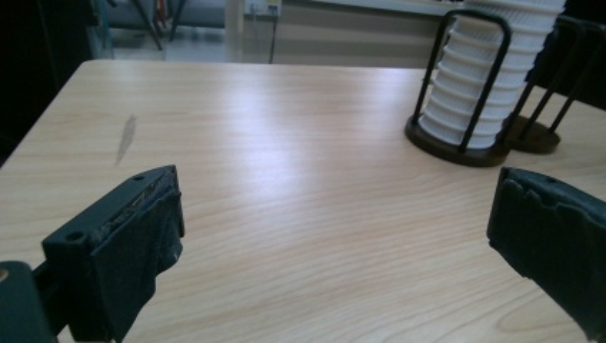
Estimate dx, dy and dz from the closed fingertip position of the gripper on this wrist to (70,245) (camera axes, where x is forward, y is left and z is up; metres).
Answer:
(-0.058, 0.050, -0.011)

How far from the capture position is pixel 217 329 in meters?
0.140

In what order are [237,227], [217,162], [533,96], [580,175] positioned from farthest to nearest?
1. [533,96]
2. [580,175]
3. [217,162]
4. [237,227]

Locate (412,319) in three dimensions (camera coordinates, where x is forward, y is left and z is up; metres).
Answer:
(0.156, -0.055, -0.075)

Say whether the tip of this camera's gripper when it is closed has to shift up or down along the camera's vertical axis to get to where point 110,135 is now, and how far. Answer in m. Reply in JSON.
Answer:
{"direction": "up", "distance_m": 0.034}

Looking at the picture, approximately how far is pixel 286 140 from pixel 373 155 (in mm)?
85

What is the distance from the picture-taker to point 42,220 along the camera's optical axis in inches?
7.10

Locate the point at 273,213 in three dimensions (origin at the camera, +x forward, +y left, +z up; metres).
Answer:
(0.210, 0.020, -0.028)

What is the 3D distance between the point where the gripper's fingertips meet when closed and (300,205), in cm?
11.2

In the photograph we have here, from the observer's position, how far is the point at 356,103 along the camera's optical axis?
0.409 m

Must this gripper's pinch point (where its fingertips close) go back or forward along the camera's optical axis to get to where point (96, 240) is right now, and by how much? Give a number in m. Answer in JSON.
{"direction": "back", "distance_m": 0.055}

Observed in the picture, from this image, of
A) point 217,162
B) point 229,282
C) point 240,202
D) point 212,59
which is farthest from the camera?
point 212,59

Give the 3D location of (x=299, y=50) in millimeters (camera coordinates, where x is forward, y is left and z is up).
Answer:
(1601, 18, 626)

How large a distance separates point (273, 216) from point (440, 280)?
0.358ft

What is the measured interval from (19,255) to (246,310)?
0.401ft

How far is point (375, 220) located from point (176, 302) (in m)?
0.134

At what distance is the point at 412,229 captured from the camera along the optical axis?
21.4cm

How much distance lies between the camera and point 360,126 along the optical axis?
349mm

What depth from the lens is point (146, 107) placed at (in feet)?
1.061

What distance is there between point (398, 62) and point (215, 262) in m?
1.899

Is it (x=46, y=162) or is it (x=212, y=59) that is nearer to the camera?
(x=46, y=162)

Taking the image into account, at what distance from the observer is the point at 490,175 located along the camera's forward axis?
0.292 metres

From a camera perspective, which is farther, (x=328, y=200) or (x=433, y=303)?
(x=328, y=200)

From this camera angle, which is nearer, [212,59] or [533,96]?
[533,96]

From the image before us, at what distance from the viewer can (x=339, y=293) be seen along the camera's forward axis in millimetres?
164

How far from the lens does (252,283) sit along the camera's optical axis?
163 millimetres

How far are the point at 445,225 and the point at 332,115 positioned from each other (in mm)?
192
